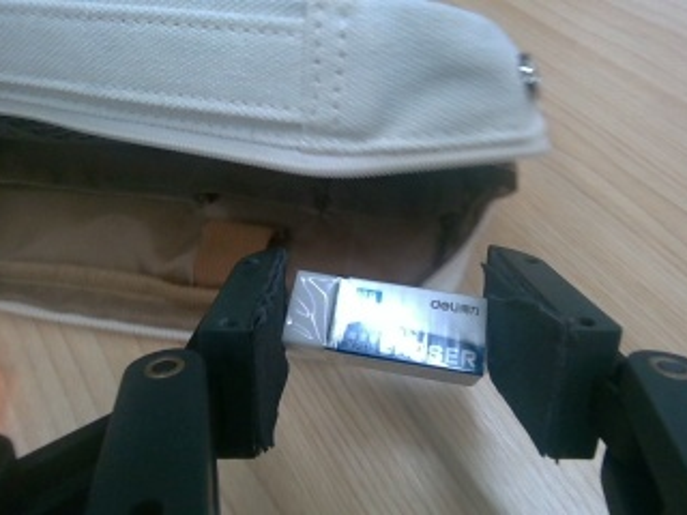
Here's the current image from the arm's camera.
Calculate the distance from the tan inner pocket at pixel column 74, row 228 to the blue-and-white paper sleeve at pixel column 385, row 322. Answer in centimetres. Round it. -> They're about 14 centimetres apart.
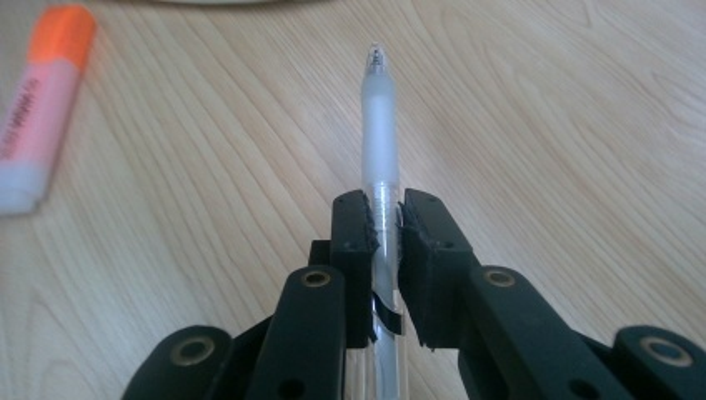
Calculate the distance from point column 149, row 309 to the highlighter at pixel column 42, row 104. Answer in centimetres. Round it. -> They're about 12 centimetres apart.
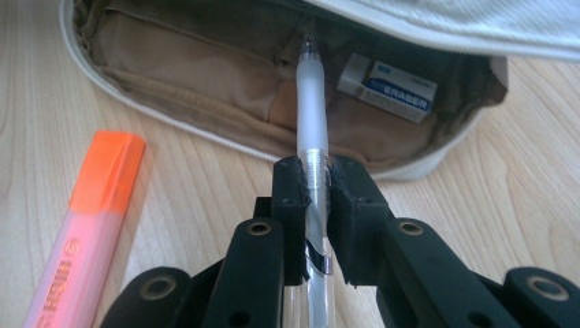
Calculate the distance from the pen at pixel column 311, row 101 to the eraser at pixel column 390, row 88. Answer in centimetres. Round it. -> They're about 5 centimetres apart.
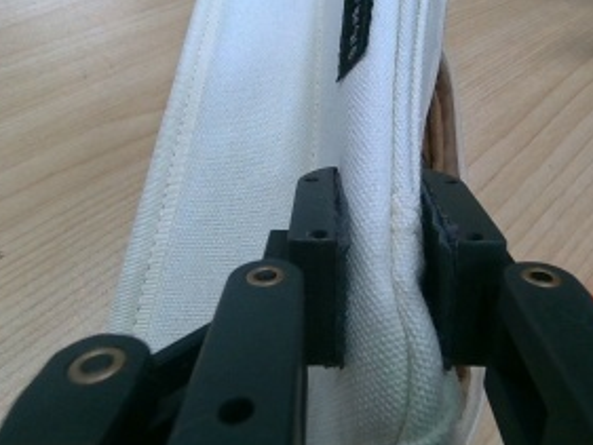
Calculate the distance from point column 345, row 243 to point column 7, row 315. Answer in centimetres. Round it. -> They're about 12 centimetres apart.
